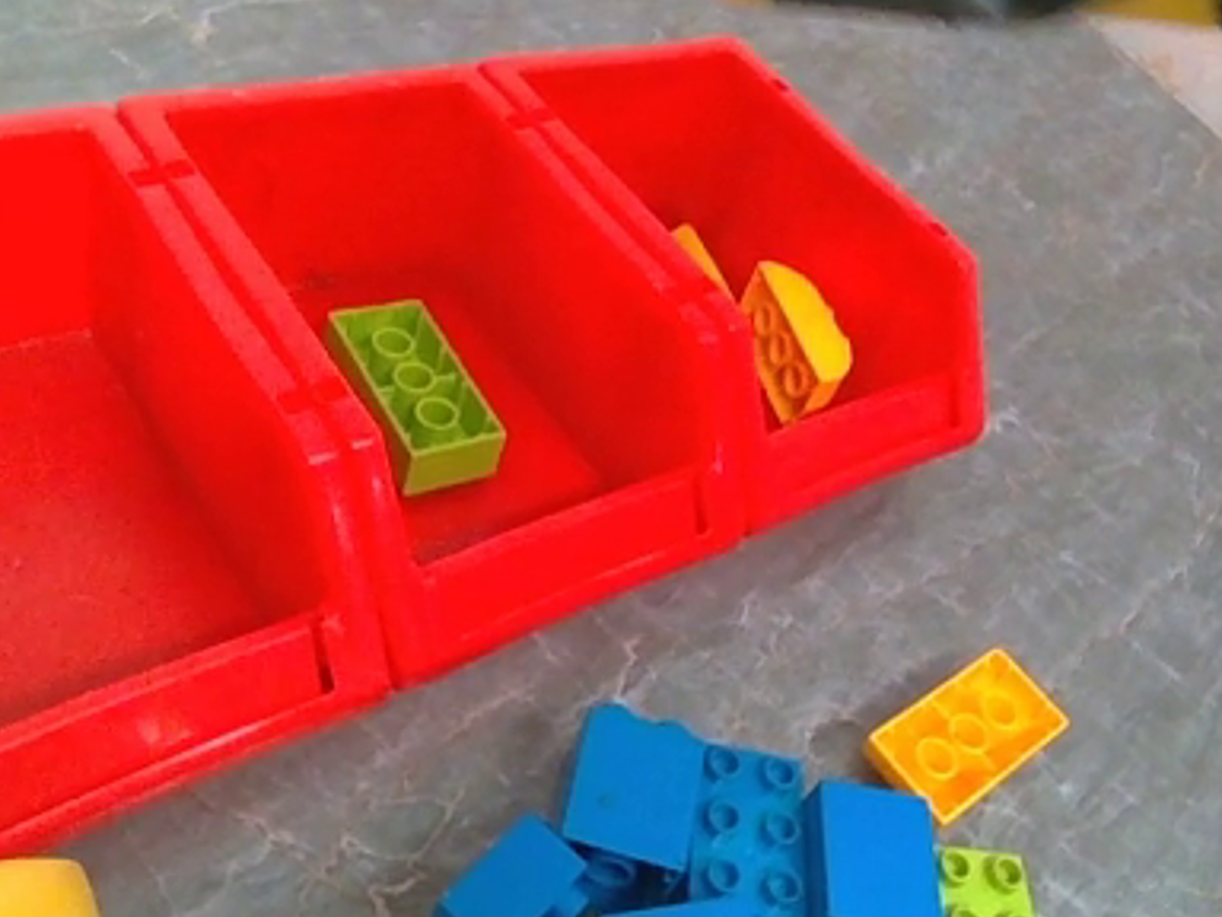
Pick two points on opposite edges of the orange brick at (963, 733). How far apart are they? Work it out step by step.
Physical size ≈ 3.2 cm
Edge pixels: (929, 692), (1000, 777)
Apparent size = √((1000 − 929)² + (777 − 692)²) = 111 px
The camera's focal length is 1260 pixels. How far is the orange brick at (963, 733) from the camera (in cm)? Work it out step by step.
Distance = focal length × physical size ÷ apparent size = 1260 × 3.2 ÷ 111 = 36.3 cm
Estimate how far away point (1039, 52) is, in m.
0.79
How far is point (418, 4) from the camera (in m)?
0.59
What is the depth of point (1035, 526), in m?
0.48
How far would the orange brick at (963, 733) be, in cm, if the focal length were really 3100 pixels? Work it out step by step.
Distance = focal length × physical size ÷ apparent size = 3100 × 3.2 ÷ 111 = 89.4 cm
